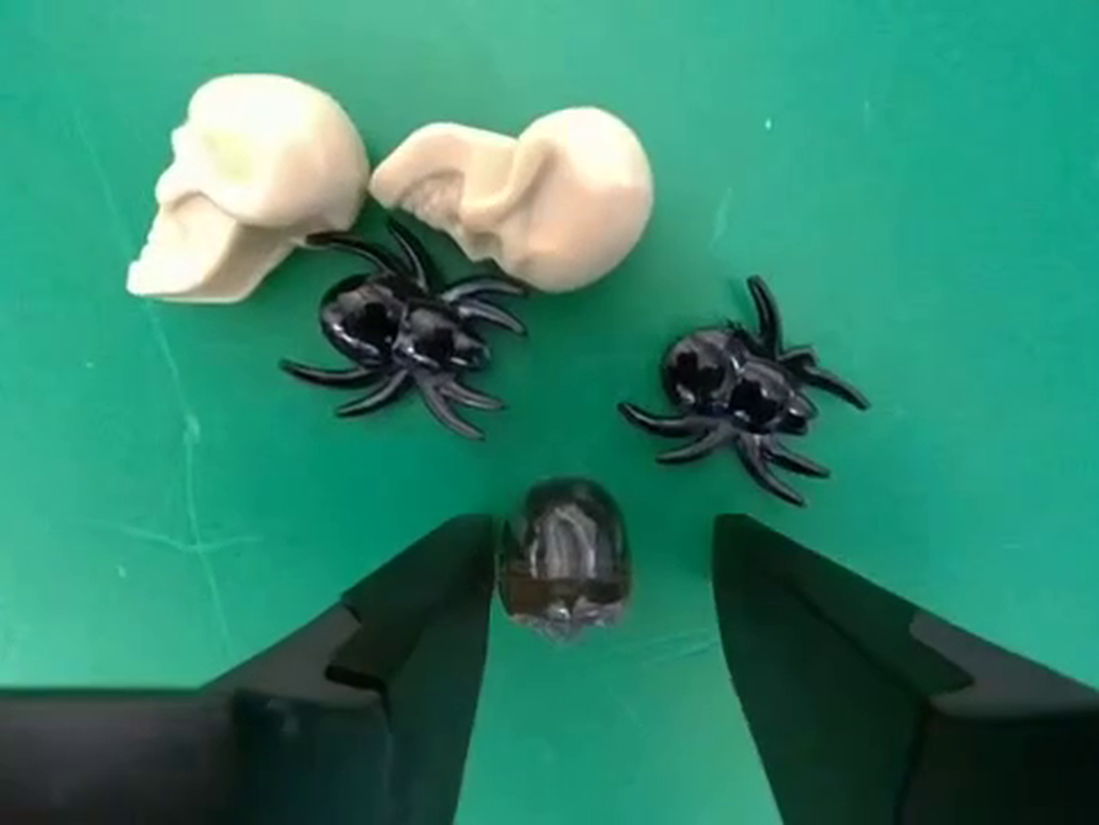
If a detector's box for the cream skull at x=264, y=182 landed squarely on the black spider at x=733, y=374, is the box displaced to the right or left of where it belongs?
right
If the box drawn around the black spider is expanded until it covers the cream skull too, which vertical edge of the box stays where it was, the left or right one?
right
